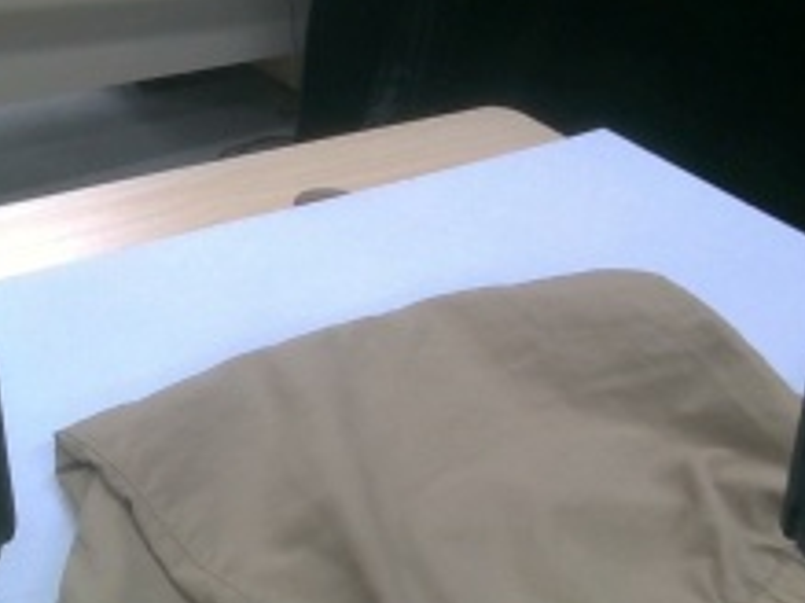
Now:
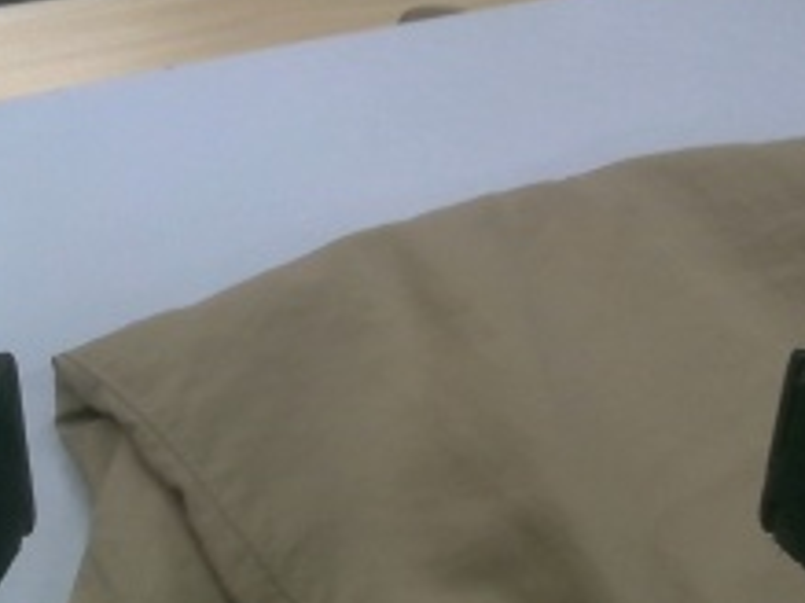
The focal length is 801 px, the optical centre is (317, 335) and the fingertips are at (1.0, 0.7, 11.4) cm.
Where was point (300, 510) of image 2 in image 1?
[199, 510]
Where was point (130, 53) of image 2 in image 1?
[97, 235]
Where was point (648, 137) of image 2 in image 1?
[456, 281]
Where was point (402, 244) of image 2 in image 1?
[270, 359]
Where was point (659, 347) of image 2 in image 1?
[430, 415]
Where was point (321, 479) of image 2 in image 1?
[212, 494]
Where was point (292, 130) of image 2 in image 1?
[208, 287]
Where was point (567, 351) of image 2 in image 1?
[370, 419]
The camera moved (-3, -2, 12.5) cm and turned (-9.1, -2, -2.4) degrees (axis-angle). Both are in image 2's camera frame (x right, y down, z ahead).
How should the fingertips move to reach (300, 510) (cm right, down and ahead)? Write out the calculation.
Match in image 1: (199, 510)
Lens distortion: small
Without the rotation = (199, 510) rotated by (9.1, 2, 2.4) degrees = (225, 375)
Disparity in y = 375 - 510 = -135 px
Pixels from centre = 375 - 335 = 40 px
Depth = (focal length * move down - pixels from centre * move ahead) / disparity = (801 * (-2) - 40 * 12.5) / (-135) = (-1602 - 500) / (-135) = -2102 / (-135) = 15.6 cm
Right of the camera = (x - centre x) * depth / focal length = (300 - 317) * 15.6 / 801 = -0.3 cm
Down from the camera = (y - centre y) * depth / focal length = (510 - 335) * 15.6 / 801 = 3.4 cm
From the fingertips = (right, down, depth) - fingertips = (-0.3, 3.4, 15.6) - (1.0, 0.7, 11.4) = (-1.3, 2.7, 4.2) cm
Between the fingers? no
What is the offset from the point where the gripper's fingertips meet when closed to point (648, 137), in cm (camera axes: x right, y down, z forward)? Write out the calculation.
Match in image 1: (456, 281)
Lens distortion: small
Without the rotation = (456, 281) rotated by (9.1, 2, 2.4) degrees = (494, 157)
Disparity in x = 494 - 648 = -154 px
Pixels from centre = 494 - 317 = 177 px
Depth = (focal length * move right - pixels from centre * move ahead) / disparity = (801 * (-3) - 177 * 12.5) / (-154) = (-2403 - 2212.5) / (-154) = -4615.5 / (-154) = 30.0 cm
Right of the camera = (x - centre x) * depth / focal length = (648 - 317) * 30.0 / 801 = 12.4 cm
Down from the camera = (y - centre y) * depth / focal length = (137 - 335) * 30.0 / 801 = -7.4 cm
From the fingertips = (right, down, depth) - fingertips = (12.4, -7.4, 30.0) - (1.0, 0.7, 11.4) = (11.4, -8.1, 18.6) cm
Between the fingers? no
